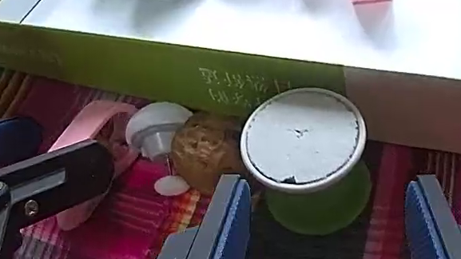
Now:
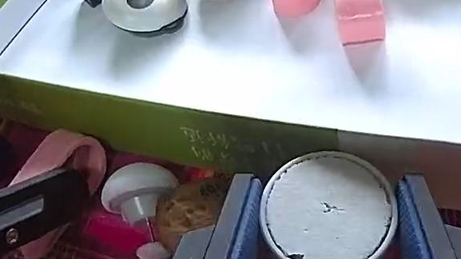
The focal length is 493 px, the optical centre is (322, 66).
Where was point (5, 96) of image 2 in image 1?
[29, 48]
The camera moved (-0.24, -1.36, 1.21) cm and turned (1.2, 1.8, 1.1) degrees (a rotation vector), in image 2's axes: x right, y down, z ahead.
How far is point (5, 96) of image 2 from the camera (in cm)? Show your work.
In image 1: (29, 48)
Lens distortion: too large to triangulate
Depth by eye ~ 17.2 cm
